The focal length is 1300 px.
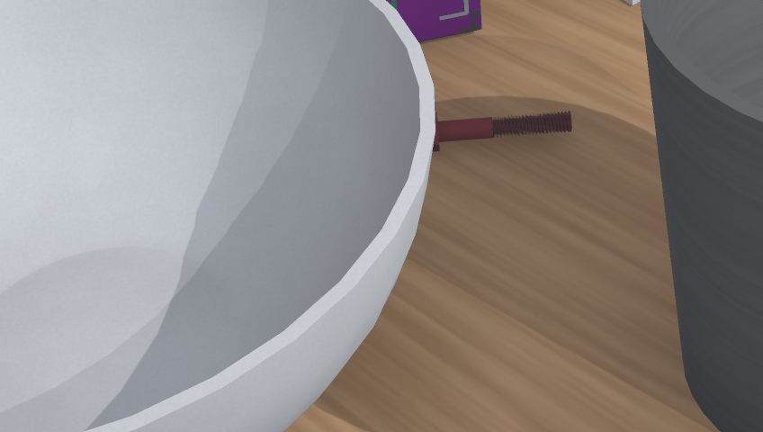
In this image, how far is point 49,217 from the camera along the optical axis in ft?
1.116

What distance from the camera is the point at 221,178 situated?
13.20 inches

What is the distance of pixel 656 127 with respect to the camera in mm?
242

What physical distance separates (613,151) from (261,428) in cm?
15.4

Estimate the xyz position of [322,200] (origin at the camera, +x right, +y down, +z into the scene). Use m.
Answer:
(-0.014, -0.004, 0.314)

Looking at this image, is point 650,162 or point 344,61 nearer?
point 344,61

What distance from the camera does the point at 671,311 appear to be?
306 mm

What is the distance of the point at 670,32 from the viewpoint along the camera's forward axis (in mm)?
247

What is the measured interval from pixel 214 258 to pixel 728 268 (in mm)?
139

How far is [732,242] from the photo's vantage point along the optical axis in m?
0.229

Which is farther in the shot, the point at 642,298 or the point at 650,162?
the point at 650,162

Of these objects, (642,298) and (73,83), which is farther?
(73,83)

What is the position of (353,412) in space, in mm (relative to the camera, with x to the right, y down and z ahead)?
(-6, 44, 292)

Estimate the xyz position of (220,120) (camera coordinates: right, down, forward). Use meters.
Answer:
(-0.041, -0.025, 0.336)

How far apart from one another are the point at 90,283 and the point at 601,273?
12.7 centimetres

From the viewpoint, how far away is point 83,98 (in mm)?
343

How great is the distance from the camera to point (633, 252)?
1.054 ft

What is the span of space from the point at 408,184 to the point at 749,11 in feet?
0.269

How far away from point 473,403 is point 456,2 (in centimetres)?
14.1

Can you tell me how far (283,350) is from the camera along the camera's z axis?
0.217 meters

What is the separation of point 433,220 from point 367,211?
0.044m
